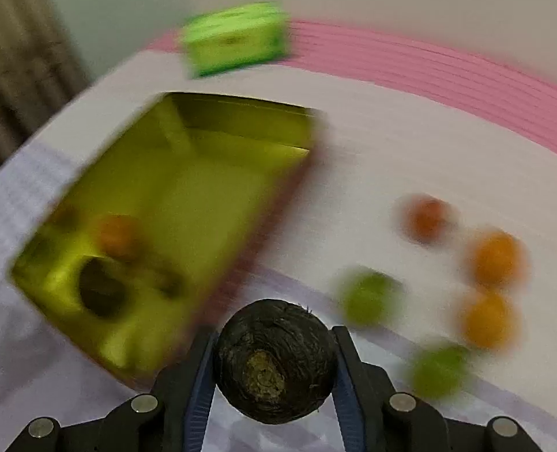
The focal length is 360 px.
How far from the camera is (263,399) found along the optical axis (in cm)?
9.6

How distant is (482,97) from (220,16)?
13.28 inches

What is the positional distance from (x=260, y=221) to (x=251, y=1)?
1.619ft

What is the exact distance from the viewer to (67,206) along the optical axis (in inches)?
10.75

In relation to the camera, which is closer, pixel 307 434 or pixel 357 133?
pixel 307 434

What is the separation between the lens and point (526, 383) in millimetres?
168

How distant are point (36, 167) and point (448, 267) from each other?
483 millimetres

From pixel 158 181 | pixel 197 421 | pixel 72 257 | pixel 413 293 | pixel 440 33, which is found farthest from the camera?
pixel 440 33

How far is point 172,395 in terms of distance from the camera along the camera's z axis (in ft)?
0.260

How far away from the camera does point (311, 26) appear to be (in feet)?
1.577

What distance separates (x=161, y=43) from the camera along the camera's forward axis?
0.547 meters

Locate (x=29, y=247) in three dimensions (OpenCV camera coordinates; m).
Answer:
(-0.208, 0.015, 0.245)

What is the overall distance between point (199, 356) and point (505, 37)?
0.482 metres

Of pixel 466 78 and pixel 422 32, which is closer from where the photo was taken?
pixel 466 78

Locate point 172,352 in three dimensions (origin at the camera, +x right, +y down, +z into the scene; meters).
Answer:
(-0.058, 0.068, 0.178)

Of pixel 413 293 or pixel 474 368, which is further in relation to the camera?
pixel 413 293

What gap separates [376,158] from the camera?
11.73 inches

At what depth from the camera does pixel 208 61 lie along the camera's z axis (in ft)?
1.366

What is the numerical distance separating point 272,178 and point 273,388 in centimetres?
22.0

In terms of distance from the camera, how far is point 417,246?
24.1 centimetres

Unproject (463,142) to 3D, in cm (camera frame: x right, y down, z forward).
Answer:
(17.4, -8.0, 29.5)

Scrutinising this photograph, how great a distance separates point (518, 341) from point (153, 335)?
25.0 cm

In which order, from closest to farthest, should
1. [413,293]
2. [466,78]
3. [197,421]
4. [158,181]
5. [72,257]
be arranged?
[197,421] → [413,293] → [72,257] → [158,181] → [466,78]
